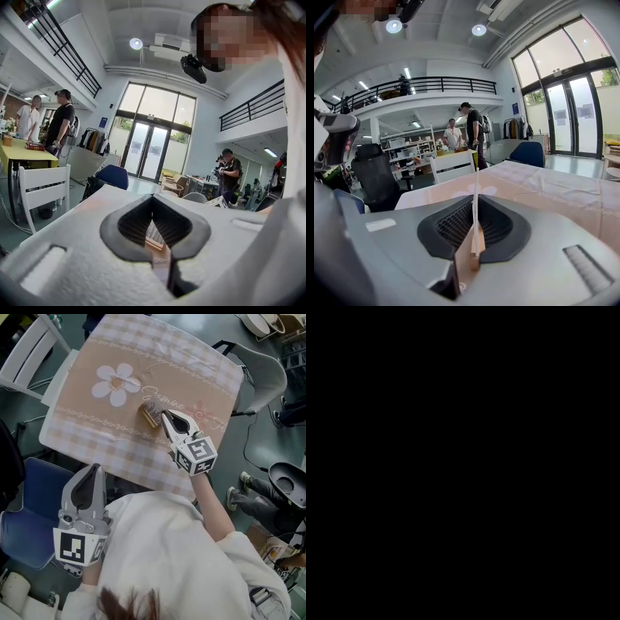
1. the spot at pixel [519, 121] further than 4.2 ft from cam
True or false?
True.
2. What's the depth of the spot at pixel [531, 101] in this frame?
9.0 ft.
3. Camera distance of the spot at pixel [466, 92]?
10.3 ft.
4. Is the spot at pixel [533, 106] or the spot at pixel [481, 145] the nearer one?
The spot at pixel [481, 145].
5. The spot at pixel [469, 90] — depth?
11.4 ft.
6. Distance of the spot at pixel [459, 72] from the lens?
10.9 ft.
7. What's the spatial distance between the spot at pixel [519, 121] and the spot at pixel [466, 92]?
7.7 ft.
